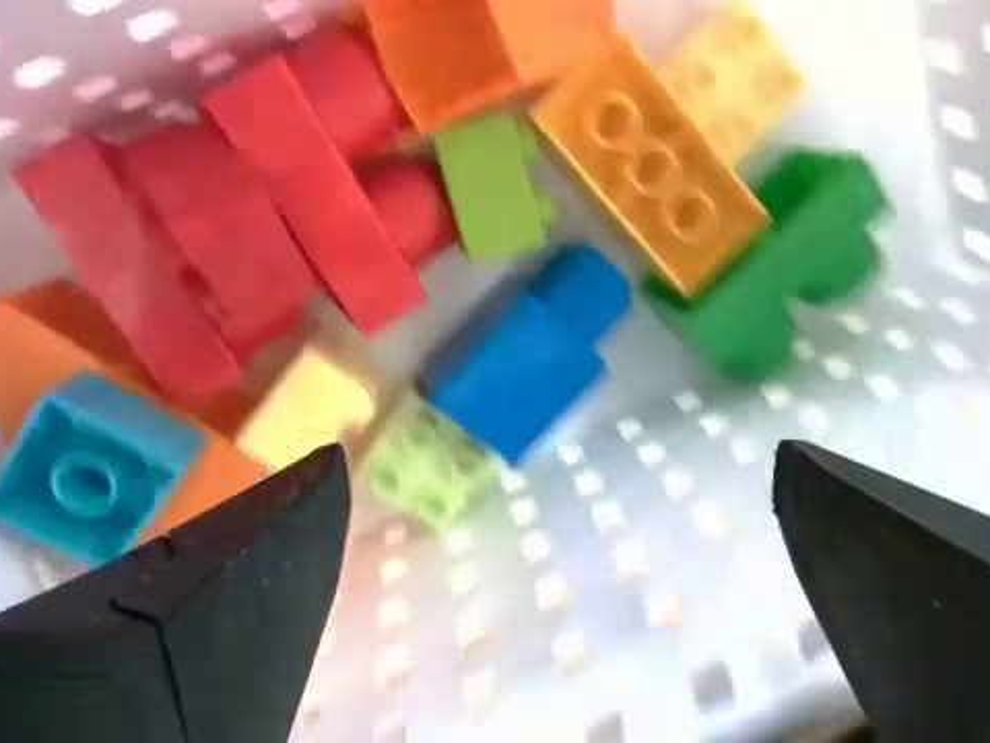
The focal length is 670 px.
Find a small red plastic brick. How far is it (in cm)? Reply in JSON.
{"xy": [102, 228], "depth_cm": 15.2}
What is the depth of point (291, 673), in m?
0.084
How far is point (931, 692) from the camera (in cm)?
7.4
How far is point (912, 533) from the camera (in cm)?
7.5
